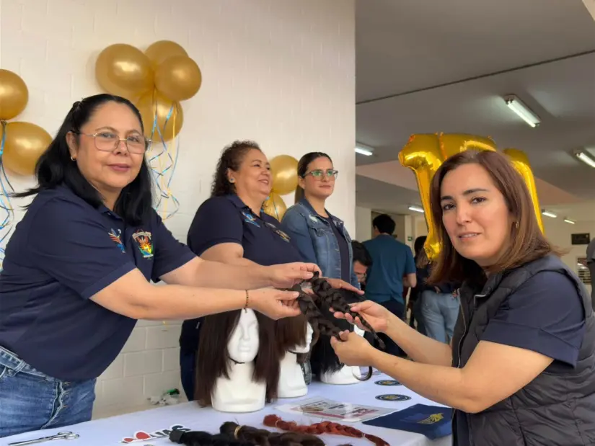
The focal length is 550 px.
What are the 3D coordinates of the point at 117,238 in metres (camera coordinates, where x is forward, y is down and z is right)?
(1.47, 0.04, -0.48)

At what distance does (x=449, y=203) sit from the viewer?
4.36 ft

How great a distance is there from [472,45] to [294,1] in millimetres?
2006

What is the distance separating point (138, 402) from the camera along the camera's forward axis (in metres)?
2.66

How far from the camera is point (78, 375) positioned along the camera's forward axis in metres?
1.42

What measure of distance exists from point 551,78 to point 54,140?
18.0 ft

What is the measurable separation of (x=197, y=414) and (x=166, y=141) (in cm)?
156

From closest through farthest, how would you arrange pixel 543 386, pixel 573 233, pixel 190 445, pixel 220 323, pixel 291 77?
pixel 543 386 → pixel 190 445 → pixel 220 323 → pixel 291 77 → pixel 573 233

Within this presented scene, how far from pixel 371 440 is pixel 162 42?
2.11 m

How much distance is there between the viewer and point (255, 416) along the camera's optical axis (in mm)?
1667

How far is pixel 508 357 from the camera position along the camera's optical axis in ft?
3.63

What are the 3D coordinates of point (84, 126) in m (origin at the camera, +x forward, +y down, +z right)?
(1.47, -0.26, -0.58)

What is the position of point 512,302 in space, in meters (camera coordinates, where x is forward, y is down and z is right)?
(1.15, 0.17, 0.45)

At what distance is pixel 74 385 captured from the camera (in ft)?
4.85

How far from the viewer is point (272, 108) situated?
3.52 meters

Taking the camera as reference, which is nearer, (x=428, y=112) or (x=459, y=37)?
(x=459, y=37)

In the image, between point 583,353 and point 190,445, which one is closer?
point 583,353

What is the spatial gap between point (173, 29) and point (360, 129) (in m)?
4.87

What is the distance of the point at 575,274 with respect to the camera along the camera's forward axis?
1220 mm

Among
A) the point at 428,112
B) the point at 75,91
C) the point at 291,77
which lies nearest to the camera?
the point at 75,91

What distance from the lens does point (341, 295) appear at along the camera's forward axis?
1.62 meters

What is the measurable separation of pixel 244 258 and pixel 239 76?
5.14 ft

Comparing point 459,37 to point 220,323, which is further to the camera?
point 459,37
